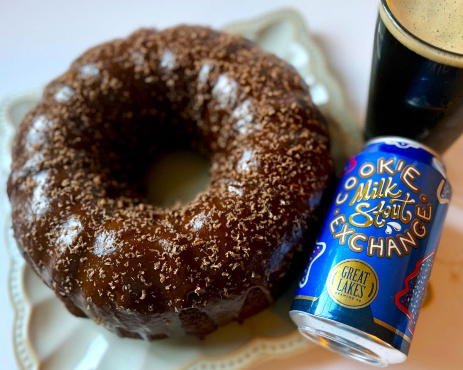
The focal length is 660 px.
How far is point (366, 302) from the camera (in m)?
0.34
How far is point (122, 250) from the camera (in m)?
0.37
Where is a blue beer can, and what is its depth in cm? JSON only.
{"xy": [375, 253], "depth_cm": 35.2}
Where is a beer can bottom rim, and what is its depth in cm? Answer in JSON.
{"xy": [347, 339], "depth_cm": 35.9}
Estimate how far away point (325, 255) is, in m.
0.36
